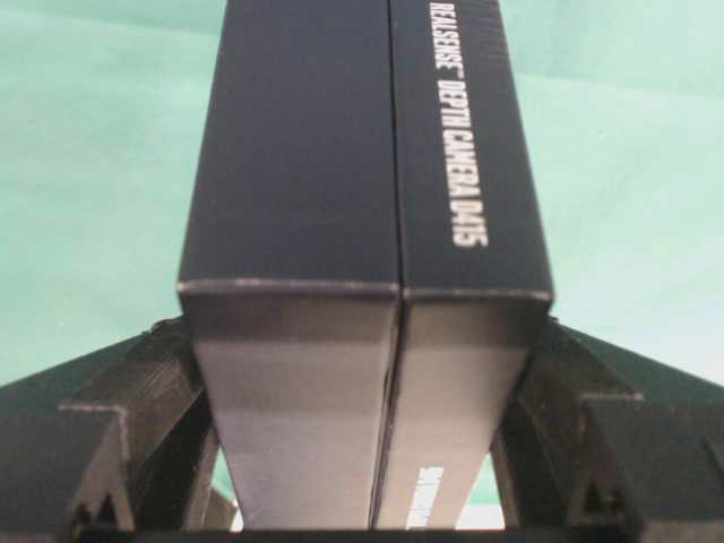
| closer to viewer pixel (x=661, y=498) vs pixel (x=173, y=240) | Pixel (x=661, y=498) |
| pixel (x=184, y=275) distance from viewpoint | 87 millimeters |
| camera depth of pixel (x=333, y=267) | 88 millimeters |
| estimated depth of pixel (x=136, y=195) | 322 millimeters |
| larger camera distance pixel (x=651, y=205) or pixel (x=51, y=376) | Pixel (x=651, y=205) |
